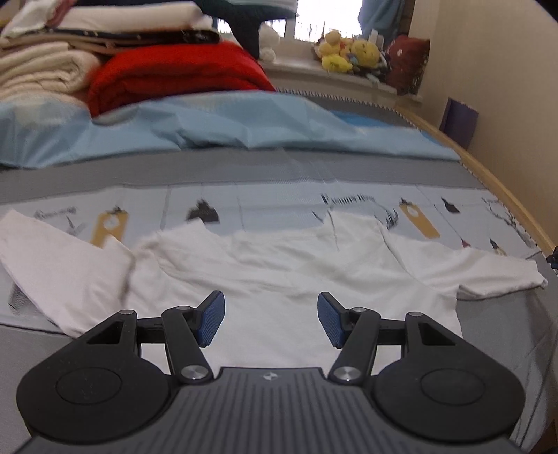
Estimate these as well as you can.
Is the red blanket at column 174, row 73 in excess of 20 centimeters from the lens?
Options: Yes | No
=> Yes
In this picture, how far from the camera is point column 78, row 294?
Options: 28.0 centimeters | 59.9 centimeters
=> 28.0 centimeters
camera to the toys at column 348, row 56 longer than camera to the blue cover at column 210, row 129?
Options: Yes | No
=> Yes
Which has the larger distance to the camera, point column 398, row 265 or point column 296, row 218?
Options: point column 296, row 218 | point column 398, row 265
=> point column 296, row 218
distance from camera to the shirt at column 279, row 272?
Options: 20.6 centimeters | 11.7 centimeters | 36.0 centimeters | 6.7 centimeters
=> 36.0 centimeters
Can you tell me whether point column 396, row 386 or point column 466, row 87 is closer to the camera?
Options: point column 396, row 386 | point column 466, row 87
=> point column 396, row 386
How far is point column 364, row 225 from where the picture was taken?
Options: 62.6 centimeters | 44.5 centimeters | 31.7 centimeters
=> 44.5 centimeters
